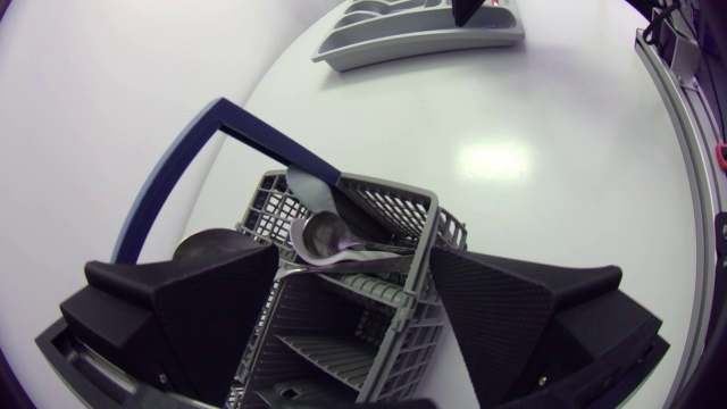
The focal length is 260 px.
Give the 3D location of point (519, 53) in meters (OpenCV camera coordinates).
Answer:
(0.229, -0.180, 0.266)

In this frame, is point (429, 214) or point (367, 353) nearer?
point (429, 214)

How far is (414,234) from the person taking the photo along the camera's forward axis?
0.675ft

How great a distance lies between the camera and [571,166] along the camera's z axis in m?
0.18

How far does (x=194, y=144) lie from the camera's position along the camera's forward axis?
8.5 cm

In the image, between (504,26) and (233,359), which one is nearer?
(233,359)

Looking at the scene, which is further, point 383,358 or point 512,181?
point 512,181

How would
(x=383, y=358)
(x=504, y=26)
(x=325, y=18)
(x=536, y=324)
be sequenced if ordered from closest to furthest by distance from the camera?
(x=536, y=324), (x=383, y=358), (x=504, y=26), (x=325, y=18)

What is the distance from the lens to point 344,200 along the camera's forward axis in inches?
6.82

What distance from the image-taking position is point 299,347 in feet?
0.46

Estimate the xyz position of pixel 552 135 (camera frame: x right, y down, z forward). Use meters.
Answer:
(0.206, -0.051, 0.204)

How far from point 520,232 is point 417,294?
0.14 metres

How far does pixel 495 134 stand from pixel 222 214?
473 mm

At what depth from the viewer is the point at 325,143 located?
1.246ft

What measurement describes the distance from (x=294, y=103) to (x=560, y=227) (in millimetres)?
484

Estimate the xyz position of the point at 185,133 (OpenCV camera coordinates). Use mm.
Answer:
(-64, -20, 83)

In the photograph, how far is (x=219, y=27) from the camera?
572 millimetres

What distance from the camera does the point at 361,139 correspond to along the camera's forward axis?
1.125 feet

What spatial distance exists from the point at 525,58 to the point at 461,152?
17.8 centimetres

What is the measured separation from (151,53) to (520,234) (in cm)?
78.3

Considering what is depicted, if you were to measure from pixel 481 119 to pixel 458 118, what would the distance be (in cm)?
2.8

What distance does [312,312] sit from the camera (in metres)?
0.17

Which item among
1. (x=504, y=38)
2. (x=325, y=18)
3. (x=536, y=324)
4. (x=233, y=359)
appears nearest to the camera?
(x=536, y=324)
